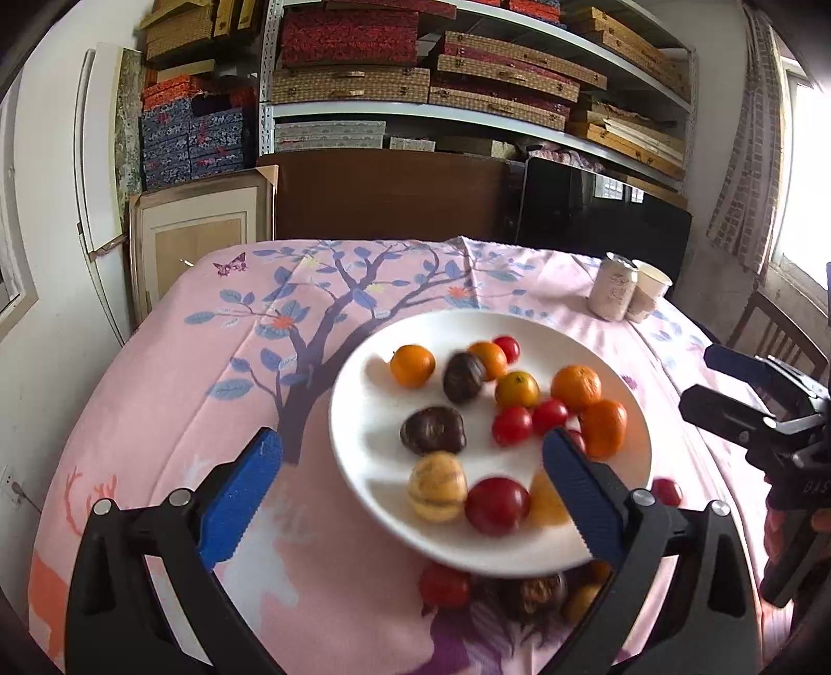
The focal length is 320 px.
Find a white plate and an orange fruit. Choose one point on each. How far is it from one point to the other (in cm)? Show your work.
White plate: pixel (367, 411), depth ≈ 23.3 cm
Orange fruit: pixel (414, 364), depth ≈ 25.4 cm
Difference in the image plane ≈ 4.8 cm
Depth difference = 25.4 - 23.3 = 2.1 cm
Total distance = sqrt(difference in the image plane^2 + depth difference^2) = sqrt(4.8^2 + 2.1^2) = 5.2 cm
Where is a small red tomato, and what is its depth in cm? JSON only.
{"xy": [497, 504], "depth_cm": 15.2}
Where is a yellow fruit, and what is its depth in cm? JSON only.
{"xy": [518, 388], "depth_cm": 23.3}
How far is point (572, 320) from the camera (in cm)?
40.0
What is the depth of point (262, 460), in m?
0.090
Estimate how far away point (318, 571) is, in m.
0.145
